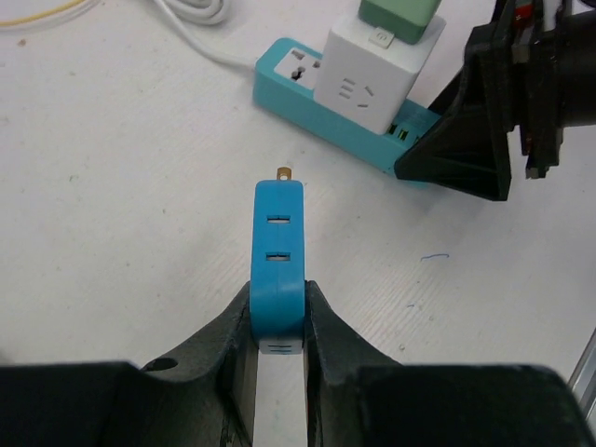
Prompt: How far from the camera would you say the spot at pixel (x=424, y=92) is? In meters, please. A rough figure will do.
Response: It's roughly 0.33 meters from the lens.

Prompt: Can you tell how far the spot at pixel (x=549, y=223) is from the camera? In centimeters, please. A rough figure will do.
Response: The depth is 31 centimeters.

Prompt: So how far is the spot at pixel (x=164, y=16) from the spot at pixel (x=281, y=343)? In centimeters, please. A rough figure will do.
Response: It comes to 32 centimeters.

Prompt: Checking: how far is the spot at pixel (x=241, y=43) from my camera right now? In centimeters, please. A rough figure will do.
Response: Roughly 31 centimeters.

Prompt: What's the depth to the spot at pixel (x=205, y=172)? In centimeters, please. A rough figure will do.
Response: 28 centimeters or so.

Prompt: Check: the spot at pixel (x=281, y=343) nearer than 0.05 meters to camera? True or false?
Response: false

